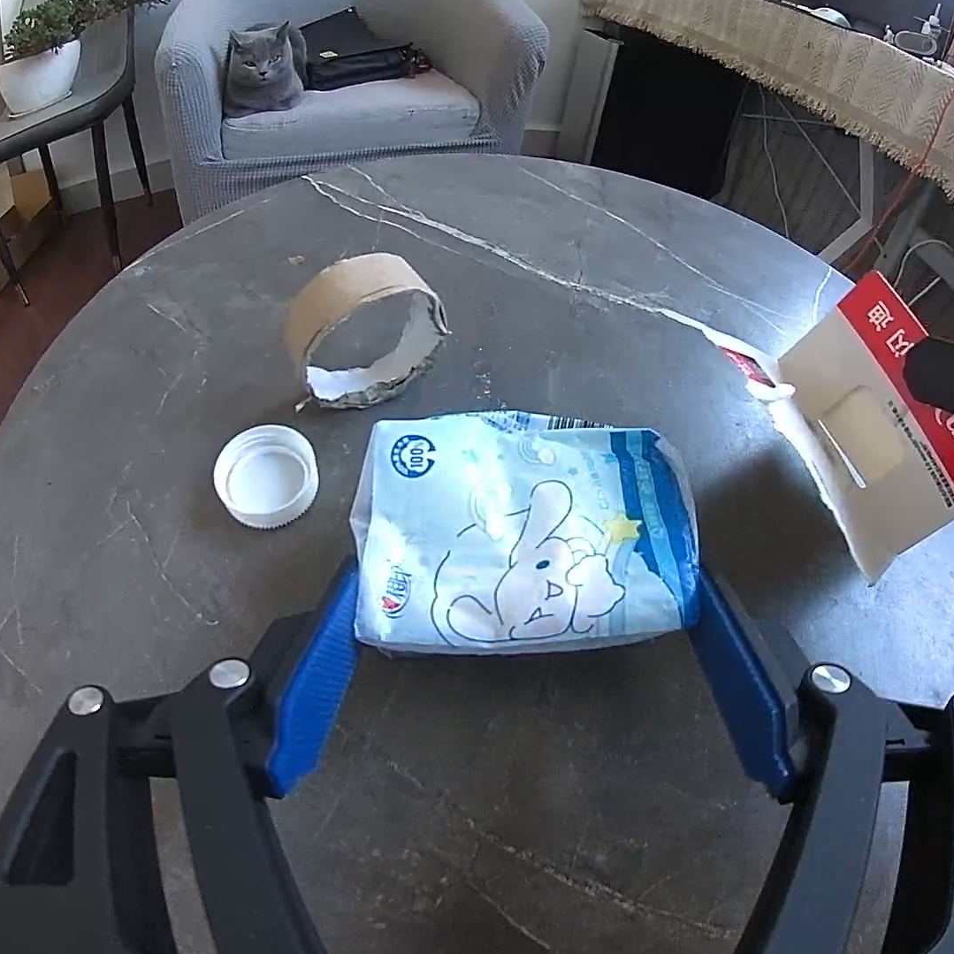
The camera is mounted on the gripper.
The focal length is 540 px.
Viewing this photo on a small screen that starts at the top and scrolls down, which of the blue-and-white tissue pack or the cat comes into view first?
The cat

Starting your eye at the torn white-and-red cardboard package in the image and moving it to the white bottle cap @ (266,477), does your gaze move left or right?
Left

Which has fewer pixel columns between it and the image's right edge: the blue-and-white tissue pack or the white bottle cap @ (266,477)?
The blue-and-white tissue pack

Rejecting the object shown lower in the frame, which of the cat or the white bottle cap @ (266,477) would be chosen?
The cat

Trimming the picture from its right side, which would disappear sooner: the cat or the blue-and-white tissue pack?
The blue-and-white tissue pack

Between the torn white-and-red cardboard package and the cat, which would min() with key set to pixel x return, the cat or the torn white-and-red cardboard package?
The cat

